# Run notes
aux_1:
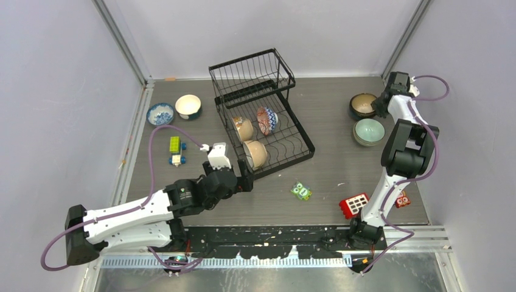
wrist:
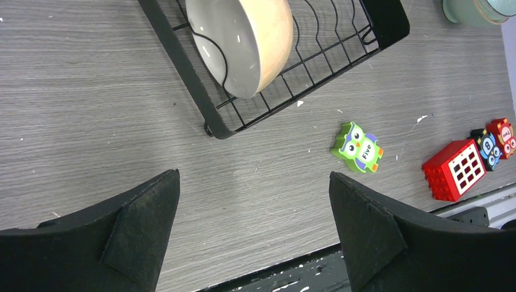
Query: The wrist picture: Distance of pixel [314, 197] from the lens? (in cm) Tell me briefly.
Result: Close to 34.1cm.
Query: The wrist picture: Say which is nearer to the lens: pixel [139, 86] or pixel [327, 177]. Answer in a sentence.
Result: That would be pixel [139, 86].
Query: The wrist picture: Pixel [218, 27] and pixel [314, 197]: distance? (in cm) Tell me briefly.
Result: About 23.2cm apart.
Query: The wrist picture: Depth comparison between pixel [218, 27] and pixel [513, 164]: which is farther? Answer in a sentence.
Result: Pixel [513, 164] is further.
